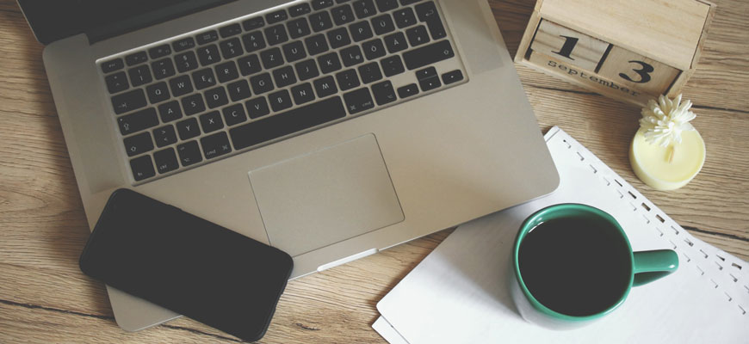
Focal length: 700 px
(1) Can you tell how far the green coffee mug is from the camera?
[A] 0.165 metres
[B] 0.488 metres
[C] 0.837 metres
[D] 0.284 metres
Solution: B
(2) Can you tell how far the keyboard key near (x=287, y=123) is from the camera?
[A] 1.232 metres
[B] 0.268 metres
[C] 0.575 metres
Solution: C
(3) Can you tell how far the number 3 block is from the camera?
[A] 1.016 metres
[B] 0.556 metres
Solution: B
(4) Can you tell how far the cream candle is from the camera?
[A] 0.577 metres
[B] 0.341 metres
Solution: A
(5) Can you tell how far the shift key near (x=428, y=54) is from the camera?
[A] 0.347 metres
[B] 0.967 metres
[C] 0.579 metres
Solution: C
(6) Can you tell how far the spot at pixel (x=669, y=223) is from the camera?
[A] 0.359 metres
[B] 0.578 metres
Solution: B
